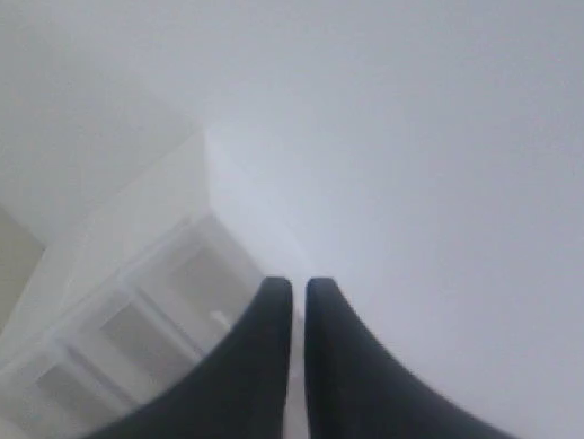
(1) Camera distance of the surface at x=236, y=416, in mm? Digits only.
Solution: 64
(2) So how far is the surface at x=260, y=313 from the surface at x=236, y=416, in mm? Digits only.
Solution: 34
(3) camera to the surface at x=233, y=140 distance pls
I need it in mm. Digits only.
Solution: 636
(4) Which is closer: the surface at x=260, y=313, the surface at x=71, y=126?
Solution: surface at x=260, y=313
